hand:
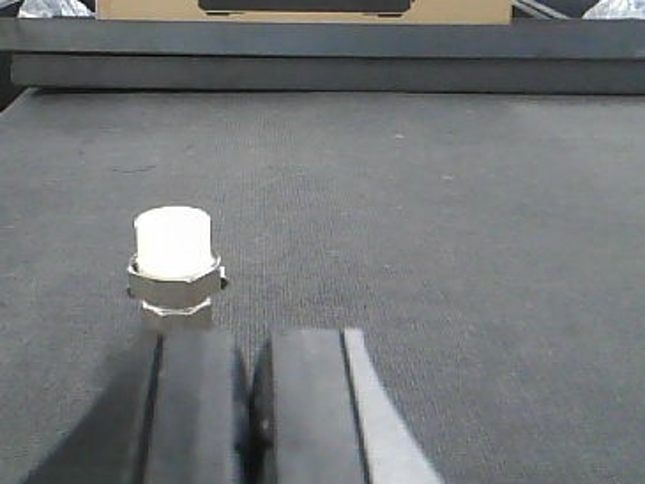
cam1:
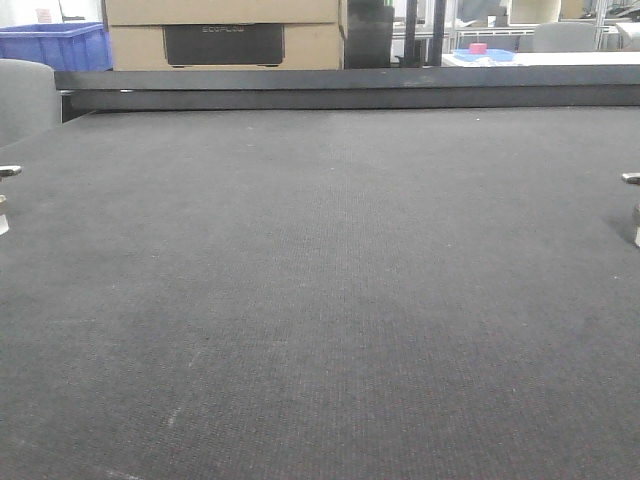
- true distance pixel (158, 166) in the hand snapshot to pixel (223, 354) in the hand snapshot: 64.1 cm
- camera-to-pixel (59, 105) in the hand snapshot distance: 90.3 cm
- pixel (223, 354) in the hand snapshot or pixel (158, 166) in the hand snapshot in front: pixel (223, 354) in the hand snapshot
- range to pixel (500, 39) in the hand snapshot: 95.5 cm
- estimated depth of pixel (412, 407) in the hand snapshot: 42.2 cm
